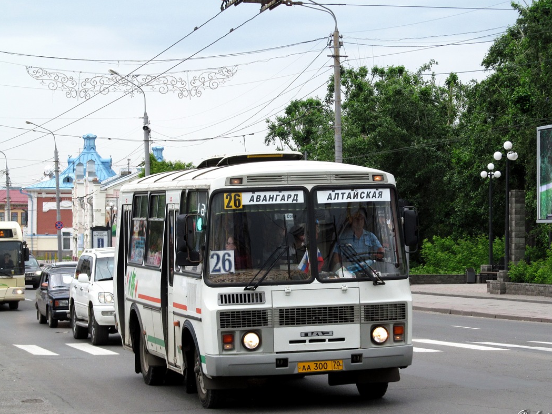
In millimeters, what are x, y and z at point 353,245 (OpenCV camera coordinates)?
(823, 406, 9468)

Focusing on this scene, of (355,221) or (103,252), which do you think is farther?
(103,252)

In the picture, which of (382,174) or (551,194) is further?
(551,194)

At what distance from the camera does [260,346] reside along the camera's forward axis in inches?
359

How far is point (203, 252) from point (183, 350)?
56.4 inches

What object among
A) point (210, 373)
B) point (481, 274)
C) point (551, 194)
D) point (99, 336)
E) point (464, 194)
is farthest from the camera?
point (464, 194)

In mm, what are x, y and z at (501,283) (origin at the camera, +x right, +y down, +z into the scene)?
(8012, 2714, 31824)

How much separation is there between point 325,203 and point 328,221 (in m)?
0.20

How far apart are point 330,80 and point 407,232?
5563 cm

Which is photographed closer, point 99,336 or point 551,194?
point 99,336

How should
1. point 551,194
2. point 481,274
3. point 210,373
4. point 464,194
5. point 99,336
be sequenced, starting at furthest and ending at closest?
point 464,194 > point 481,274 > point 551,194 > point 99,336 > point 210,373

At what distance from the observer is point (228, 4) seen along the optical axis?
21.9 m

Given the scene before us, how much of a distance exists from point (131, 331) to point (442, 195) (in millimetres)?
45644

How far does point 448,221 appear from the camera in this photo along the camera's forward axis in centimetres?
5605

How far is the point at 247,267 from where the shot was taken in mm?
9236

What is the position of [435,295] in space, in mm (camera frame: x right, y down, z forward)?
(6047, 3362, 33841)

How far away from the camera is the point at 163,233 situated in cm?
1104

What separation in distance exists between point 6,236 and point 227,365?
24623 mm

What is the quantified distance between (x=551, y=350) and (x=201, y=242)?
866cm

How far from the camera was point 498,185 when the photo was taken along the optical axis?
4720 cm

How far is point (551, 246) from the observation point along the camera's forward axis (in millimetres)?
34551

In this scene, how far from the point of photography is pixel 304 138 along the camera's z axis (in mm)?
75431

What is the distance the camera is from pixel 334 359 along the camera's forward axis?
916cm
